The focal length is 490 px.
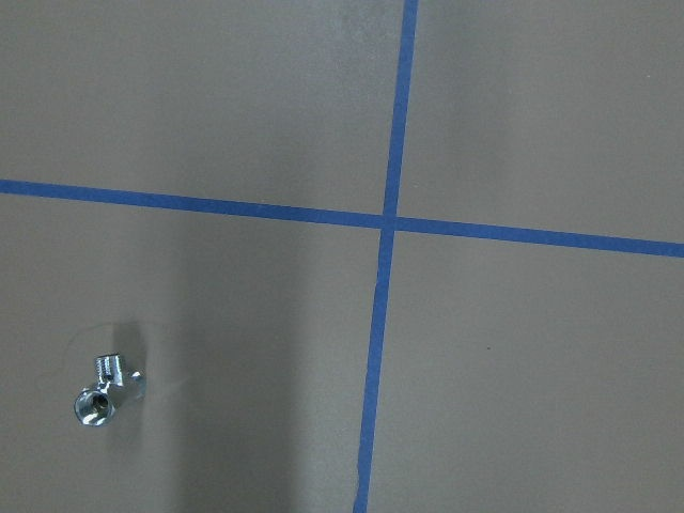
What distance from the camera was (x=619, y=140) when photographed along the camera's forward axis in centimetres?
36.0

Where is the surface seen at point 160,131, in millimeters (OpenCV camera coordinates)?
(-134, -91, 363)

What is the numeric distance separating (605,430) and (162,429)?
1.072 feet

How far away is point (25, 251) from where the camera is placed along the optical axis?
0.36 m

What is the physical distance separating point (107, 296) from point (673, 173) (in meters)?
0.43

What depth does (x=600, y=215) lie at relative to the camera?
361 millimetres

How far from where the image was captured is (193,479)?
1.199 ft

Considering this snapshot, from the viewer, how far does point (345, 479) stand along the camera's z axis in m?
0.36

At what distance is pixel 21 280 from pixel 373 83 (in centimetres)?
29.8

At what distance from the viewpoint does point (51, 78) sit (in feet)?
1.19

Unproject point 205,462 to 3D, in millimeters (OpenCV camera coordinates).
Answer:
(-101, 154, 365)

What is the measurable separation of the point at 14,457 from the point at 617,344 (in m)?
0.46

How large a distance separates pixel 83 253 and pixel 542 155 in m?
0.34

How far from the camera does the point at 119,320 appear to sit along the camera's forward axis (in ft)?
1.20

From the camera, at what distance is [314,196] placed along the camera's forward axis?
0.36m

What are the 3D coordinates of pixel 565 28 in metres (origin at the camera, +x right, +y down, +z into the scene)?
(0.164, -0.166, 0.360)

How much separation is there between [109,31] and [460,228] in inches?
11.68

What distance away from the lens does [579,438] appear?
362mm
